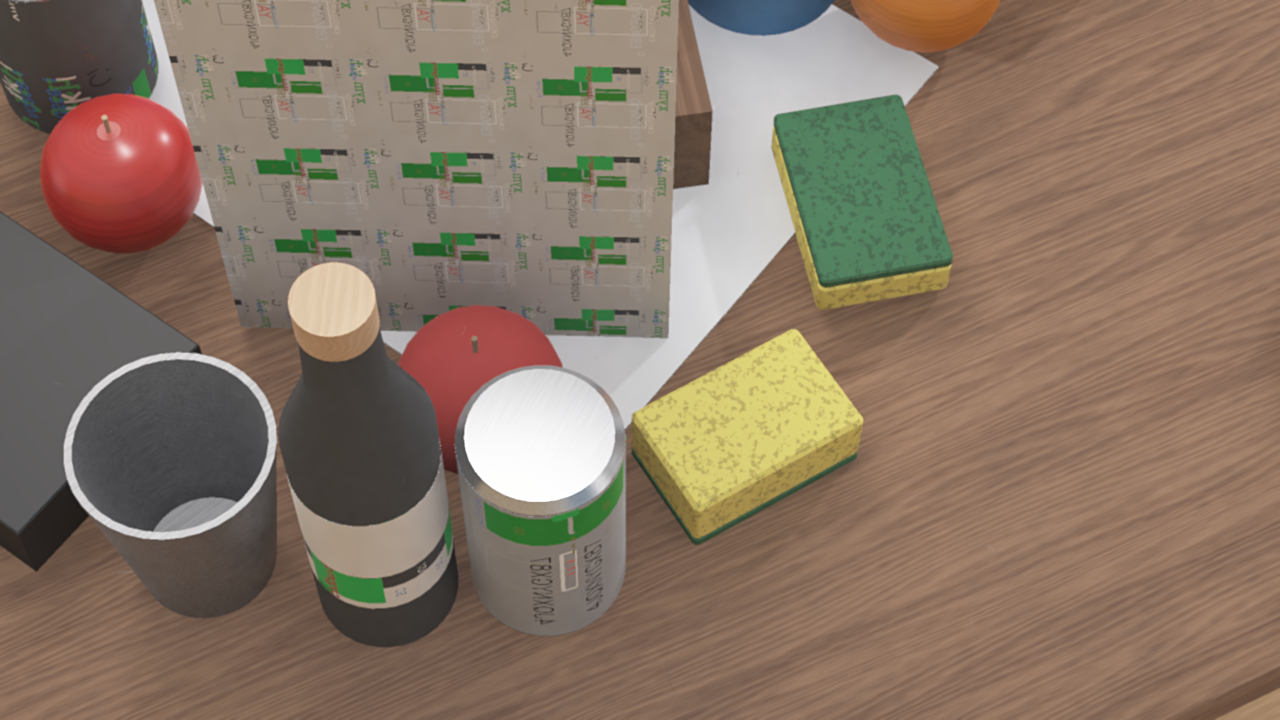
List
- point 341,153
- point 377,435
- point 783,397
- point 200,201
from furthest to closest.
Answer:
1. point 200,201
2. point 783,397
3. point 341,153
4. point 377,435

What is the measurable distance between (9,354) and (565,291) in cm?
24.2

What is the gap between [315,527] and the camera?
3.057 feet

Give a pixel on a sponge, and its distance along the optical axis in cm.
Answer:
(745, 436), 102.8 cm

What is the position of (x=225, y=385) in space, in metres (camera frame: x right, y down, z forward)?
(-0.168, 0.010, 0.976)

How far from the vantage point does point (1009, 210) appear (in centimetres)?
112.9

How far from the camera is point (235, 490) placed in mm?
1038

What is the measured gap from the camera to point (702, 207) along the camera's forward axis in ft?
3.699

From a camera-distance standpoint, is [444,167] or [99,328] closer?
[444,167]

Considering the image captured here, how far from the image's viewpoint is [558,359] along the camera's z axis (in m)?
1.033

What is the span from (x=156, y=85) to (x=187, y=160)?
97 mm

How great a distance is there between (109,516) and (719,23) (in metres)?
0.394

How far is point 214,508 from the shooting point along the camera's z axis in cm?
104.4

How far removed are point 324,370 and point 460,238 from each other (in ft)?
0.620

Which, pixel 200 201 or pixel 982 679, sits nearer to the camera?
pixel 982 679

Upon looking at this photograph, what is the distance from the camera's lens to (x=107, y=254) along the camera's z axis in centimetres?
111.4

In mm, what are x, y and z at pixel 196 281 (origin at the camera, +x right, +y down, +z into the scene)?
(-204, -36, 1107)

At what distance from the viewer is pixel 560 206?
3.282ft
